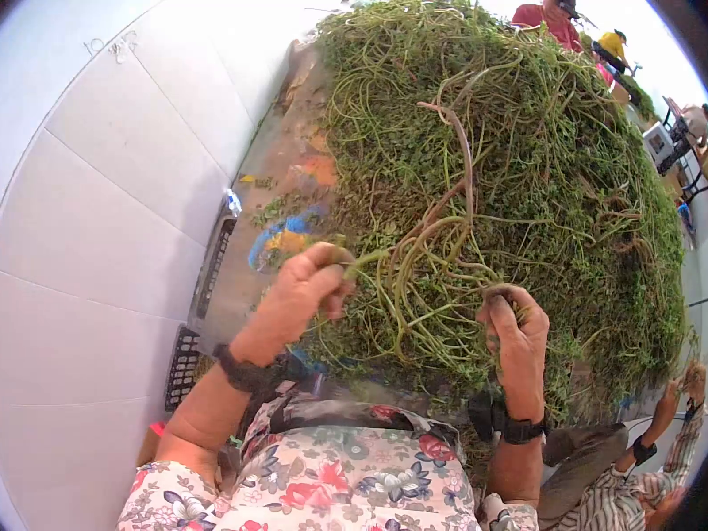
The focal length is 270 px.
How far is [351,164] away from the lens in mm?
491

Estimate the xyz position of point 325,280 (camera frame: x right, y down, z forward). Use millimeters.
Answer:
(-28, 15, 270)

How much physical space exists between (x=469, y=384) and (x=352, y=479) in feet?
0.862

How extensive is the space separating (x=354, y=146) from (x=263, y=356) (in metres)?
0.417

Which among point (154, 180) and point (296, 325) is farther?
point (154, 180)

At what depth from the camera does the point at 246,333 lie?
24.3 centimetres

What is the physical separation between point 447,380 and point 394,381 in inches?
3.45

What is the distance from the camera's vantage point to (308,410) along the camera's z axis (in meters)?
0.333

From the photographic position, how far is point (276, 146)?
1.786ft

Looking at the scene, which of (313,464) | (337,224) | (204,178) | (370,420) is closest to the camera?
(313,464)

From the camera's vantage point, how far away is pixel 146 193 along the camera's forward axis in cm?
88.4

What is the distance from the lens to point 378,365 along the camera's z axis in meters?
0.399

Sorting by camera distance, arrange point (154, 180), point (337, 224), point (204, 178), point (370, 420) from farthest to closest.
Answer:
point (204, 178) → point (154, 180) → point (337, 224) → point (370, 420)

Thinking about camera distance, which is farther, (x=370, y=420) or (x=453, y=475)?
(x=370, y=420)

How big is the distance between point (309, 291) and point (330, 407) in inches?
6.96

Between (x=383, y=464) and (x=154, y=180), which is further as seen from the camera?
(x=154, y=180)

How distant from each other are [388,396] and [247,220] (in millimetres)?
401

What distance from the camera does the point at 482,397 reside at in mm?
373

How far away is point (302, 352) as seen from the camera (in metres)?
0.415

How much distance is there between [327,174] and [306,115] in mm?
186

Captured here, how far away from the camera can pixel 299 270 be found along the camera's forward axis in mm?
268

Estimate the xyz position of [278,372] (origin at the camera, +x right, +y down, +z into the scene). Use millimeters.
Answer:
(-85, 123, 285)

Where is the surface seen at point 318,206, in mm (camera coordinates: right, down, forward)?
(-64, -108, 486)
